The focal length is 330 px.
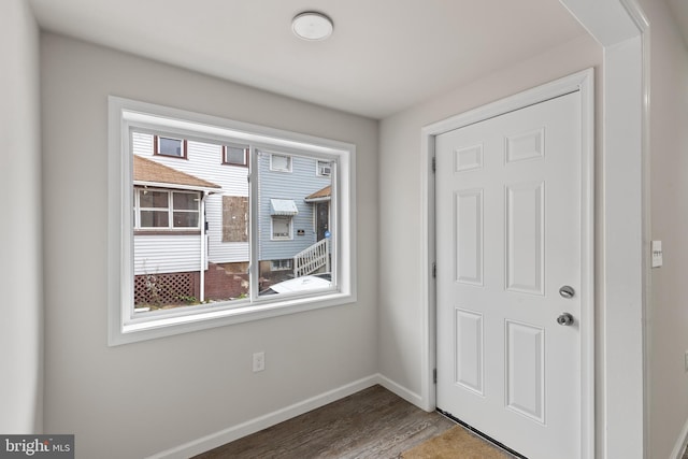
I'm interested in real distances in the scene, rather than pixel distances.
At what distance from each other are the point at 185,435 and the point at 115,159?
5.52 feet

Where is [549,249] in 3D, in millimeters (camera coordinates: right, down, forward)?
(1160, 115, 1844)

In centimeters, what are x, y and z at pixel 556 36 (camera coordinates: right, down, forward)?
(109, -99, 167)

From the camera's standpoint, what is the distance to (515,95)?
194 centimetres

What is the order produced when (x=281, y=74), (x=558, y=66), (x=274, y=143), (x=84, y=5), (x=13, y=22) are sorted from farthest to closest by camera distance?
1. (x=274, y=143)
2. (x=281, y=74)
3. (x=558, y=66)
4. (x=84, y=5)
5. (x=13, y=22)

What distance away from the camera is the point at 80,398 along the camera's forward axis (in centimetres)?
170

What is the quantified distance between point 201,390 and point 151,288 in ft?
2.35

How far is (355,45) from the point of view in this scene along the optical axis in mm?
1763

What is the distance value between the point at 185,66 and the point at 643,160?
2.37 meters

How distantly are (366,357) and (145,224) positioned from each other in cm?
203

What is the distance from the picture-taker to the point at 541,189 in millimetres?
1875

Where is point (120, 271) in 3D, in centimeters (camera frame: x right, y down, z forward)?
(-124, 23, 181)

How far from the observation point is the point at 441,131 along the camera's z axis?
2.41 metres

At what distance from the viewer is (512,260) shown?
202 centimetres

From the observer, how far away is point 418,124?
8.41ft

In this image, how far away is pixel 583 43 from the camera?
1665 mm

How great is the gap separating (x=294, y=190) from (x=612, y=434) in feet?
7.62

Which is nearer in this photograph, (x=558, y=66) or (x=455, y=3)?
(x=455, y=3)

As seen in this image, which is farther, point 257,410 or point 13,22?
point 257,410

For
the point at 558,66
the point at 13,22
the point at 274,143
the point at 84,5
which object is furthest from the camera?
the point at 274,143

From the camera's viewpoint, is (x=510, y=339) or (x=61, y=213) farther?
(x=510, y=339)

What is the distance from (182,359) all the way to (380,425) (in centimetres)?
142

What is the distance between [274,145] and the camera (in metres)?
2.51
